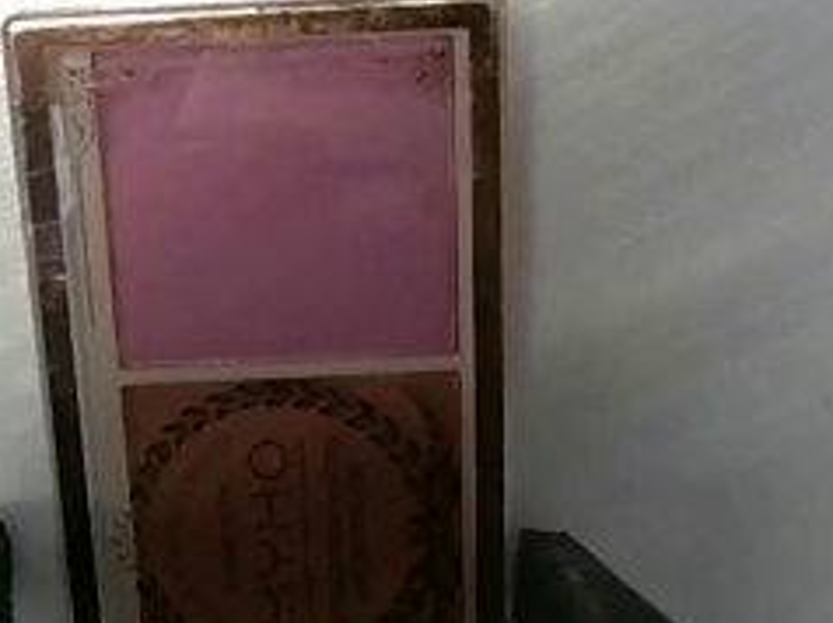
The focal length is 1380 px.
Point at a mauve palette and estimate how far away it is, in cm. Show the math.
Pixel: (267, 180)
Opposite edges: (59, 489), (500, 472)
Size in the image = √((500 − 59)² + (489 − 472)²) = 441 px
True size ≈ 4.6 cm
Distance from the camera = focal length × true size ÷ size in the image = 1380 × 4.6 ÷ 441 = 14.4 cm
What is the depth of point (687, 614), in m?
0.152
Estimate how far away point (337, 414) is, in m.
0.142
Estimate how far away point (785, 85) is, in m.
0.136
